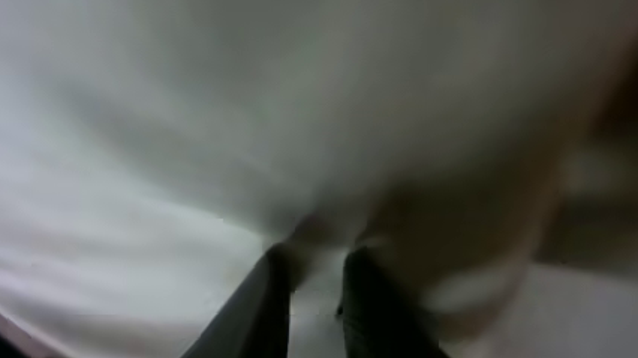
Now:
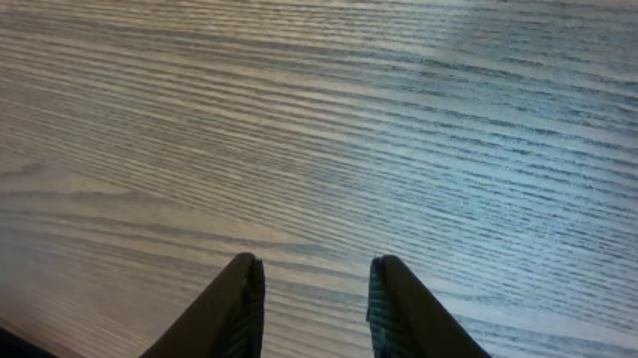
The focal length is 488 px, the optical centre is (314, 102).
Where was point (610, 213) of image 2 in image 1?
out of view
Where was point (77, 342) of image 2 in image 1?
out of view
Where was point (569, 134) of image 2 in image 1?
out of view
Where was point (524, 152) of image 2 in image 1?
out of view
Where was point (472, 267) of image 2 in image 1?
out of view
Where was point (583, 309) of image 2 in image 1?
out of view
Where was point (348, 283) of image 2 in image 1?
out of view
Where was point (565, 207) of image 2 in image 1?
out of view
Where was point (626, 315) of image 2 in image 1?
out of view
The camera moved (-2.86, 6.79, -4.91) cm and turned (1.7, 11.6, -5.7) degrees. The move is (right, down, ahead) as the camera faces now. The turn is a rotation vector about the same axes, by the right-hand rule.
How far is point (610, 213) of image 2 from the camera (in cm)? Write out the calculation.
Match in image 1: out of view, so can't triangulate
Depth by eye: about 14.9 cm
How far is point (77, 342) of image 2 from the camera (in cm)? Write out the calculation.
Match in image 1: out of view, so can't triangulate
Depth by eye: about 36.7 cm
